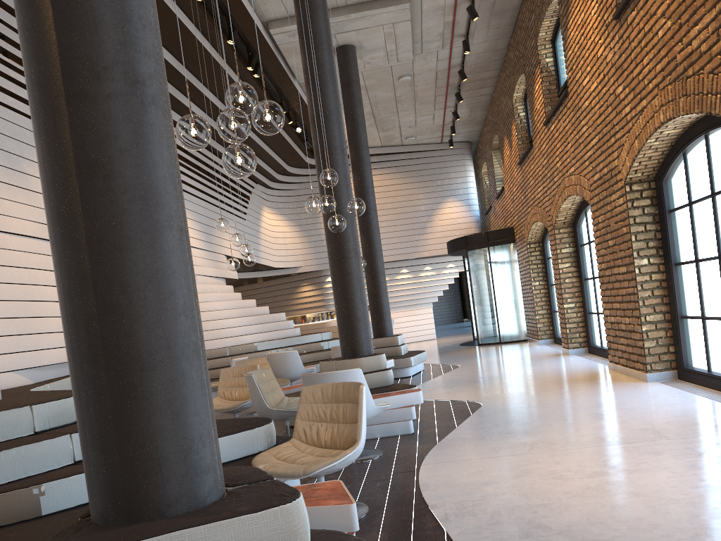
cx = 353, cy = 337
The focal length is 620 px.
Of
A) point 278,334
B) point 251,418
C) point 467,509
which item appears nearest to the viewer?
point 467,509

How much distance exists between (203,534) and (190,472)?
199 mm

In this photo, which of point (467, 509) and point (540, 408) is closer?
point (467, 509)

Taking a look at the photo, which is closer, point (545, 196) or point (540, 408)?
point (540, 408)

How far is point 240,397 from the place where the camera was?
7292 millimetres

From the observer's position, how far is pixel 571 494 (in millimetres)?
3534

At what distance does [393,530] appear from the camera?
3361 mm

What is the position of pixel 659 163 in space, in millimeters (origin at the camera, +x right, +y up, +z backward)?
(3229, 1834, -6548)

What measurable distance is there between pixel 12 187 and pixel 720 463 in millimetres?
7000

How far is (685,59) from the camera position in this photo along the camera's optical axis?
5.06 meters

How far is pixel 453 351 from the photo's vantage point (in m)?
14.8

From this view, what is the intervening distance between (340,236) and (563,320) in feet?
18.0

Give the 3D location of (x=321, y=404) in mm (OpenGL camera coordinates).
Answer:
(-207, -435, -4030)

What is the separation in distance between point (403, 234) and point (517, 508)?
650 inches

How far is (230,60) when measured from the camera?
36.1 feet

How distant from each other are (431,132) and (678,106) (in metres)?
13.4

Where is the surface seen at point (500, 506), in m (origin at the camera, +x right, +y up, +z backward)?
(0.82, -0.95, -3.48)

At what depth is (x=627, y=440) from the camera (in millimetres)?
4536

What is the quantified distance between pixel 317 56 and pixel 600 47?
10.6ft

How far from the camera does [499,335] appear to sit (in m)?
15.2

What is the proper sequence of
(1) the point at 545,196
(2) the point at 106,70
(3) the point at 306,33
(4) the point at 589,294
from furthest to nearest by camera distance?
(1) the point at 545,196, (4) the point at 589,294, (3) the point at 306,33, (2) the point at 106,70

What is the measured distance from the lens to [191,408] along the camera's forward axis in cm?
170

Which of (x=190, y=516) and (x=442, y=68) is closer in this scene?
(x=190, y=516)
